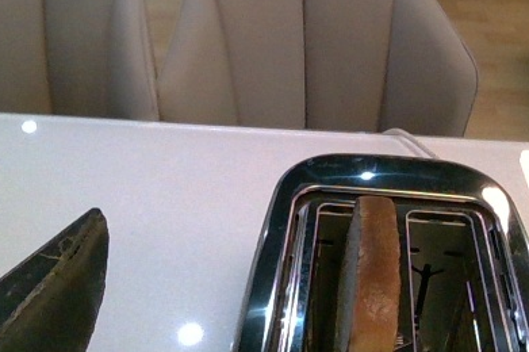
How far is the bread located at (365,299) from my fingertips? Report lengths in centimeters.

Roughly 13.2 centimeters.

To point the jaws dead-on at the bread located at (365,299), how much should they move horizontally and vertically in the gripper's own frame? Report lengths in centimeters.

2.5 centimeters right, then 10.6 centimeters down.

